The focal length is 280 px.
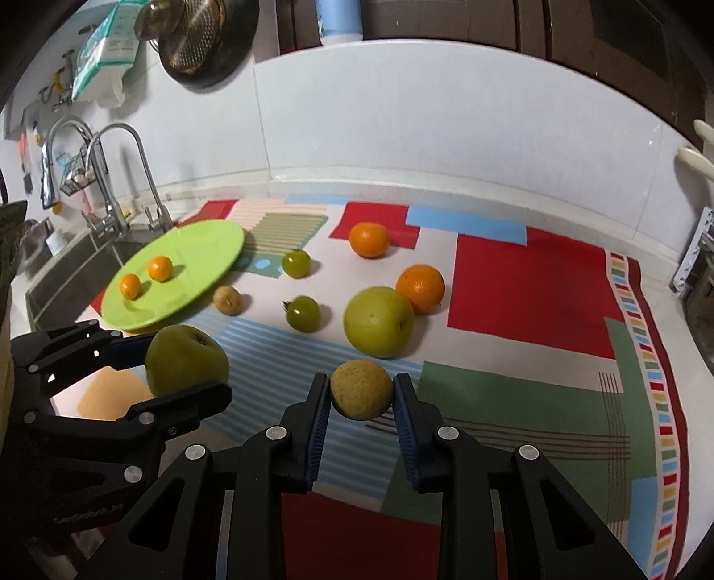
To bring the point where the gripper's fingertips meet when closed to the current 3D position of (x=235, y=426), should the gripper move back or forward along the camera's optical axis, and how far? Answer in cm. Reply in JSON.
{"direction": "forward", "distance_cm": 3.1}

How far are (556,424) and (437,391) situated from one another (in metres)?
0.094

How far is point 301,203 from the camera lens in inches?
15.02

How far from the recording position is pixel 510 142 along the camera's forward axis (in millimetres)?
258

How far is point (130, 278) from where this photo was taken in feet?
0.817

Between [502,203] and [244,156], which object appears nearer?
[502,203]

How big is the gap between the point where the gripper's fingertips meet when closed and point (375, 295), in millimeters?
67

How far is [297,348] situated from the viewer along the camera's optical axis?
20.8 cm

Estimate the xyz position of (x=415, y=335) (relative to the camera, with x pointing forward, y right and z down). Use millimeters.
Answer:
(212, 43, 22)

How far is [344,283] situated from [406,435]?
192 millimetres

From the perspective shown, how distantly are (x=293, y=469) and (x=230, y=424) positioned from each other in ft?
0.405

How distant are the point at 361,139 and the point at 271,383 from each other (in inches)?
12.57

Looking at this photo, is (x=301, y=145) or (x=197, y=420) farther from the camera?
(x=301, y=145)

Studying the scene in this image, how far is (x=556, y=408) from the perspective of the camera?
153mm

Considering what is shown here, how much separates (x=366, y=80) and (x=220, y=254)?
0.286m

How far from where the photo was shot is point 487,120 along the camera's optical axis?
0.250m

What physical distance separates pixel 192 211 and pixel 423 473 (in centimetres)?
59.8

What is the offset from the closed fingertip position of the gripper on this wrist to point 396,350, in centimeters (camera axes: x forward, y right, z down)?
(5.0, 2.2, -0.8)

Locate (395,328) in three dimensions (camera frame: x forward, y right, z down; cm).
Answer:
(17.1, 2.2, 1.3)

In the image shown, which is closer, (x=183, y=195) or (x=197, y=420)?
(x=197, y=420)

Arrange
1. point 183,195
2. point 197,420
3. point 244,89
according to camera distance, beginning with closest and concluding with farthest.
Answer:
point 197,420, point 244,89, point 183,195

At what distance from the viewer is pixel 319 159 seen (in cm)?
36.2

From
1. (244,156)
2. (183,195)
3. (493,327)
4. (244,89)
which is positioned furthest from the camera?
(183,195)

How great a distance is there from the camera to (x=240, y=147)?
0.376 meters

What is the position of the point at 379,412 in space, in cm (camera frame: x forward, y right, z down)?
(10.6, 0.8, 4.3)

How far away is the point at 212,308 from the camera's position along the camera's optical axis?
24.7cm

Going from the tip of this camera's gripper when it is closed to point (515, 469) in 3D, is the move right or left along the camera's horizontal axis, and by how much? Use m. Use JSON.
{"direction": "right", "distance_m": 0.043}
